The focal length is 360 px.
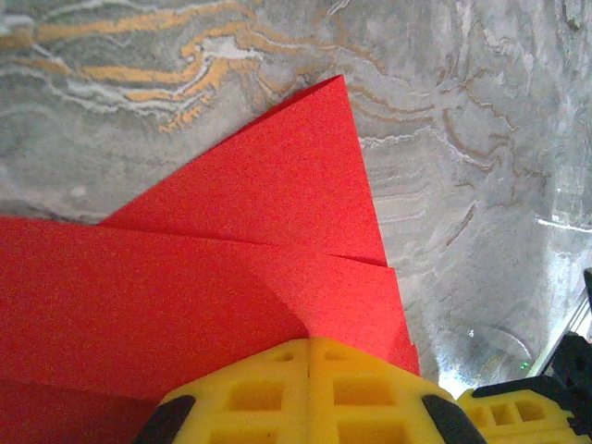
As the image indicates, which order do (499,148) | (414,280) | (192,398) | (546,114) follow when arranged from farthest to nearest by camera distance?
(546,114) > (499,148) > (414,280) > (192,398)

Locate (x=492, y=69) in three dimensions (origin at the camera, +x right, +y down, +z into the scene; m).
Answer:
(0.068, -0.054, 0.128)

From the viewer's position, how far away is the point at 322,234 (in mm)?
81

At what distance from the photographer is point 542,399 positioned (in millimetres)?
160

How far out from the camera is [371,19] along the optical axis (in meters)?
0.081

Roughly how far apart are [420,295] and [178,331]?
9.4cm

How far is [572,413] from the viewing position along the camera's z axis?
152mm

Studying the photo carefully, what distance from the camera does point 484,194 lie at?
15.1 centimetres

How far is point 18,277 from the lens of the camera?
0.155 ft

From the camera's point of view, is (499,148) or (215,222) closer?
(215,222)

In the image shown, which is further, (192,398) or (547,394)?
(547,394)

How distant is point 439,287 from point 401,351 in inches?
1.35

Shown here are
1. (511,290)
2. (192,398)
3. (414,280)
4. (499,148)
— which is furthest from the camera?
(511,290)

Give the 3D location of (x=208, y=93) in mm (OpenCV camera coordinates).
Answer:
(-15, -21, 60)

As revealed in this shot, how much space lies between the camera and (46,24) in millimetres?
44

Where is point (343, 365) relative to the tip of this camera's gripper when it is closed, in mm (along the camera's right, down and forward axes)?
(8, -6, -19)

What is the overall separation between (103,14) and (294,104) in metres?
0.034

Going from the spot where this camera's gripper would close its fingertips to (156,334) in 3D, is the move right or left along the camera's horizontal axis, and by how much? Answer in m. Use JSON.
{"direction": "left", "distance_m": 0.026}

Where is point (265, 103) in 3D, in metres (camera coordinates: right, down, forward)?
(-0.007, -0.022, 0.068)

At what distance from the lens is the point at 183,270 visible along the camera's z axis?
62 millimetres

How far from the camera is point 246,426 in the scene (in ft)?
0.192

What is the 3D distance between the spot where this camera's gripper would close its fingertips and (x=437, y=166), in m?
0.073

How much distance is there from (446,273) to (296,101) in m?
0.103

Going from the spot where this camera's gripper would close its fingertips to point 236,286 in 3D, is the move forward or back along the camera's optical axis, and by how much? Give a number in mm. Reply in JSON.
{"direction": "back", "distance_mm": 23}

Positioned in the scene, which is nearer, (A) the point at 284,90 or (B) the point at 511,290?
(A) the point at 284,90

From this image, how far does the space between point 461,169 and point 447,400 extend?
9.0cm
